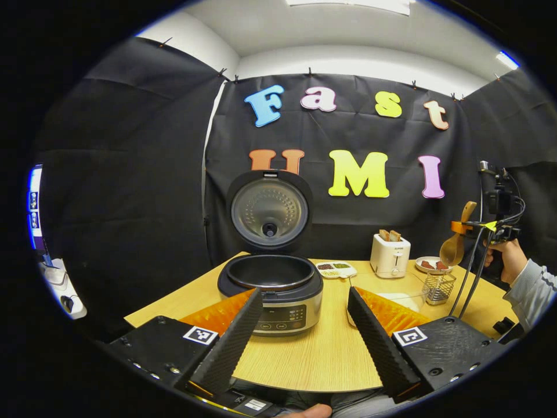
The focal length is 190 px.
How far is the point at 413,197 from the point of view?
0.817 m

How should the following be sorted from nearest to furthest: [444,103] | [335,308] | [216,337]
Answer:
1. [216,337]
2. [335,308]
3. [444,103]

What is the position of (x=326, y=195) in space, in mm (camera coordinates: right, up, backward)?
(248, 82, -942)

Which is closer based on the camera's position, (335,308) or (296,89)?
(335,308)

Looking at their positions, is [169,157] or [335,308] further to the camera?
[169,157]

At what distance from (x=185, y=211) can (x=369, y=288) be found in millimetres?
987

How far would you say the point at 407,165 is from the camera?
2.724ft

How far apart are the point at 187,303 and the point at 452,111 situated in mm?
1753

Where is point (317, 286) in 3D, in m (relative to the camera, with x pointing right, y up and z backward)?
(0.070, -0.174, -0.330)

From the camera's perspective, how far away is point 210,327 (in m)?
0.082

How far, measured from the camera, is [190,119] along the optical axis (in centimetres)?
89.8

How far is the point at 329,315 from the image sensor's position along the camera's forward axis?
38.3cm

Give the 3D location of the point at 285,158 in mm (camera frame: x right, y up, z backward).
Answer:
(30, 321, -1000)

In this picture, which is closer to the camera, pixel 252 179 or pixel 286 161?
pixel 252 179

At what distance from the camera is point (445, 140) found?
2.320 feet

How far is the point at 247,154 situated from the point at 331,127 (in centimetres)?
51.4

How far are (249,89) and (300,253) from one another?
1.267 metres

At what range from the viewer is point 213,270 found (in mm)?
678

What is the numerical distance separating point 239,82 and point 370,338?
5.086 feet

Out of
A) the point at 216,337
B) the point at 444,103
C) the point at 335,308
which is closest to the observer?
the point at 216,337

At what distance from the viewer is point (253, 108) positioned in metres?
1.035

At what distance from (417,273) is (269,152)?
3.334 ft

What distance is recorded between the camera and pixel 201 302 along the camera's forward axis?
0.433 m
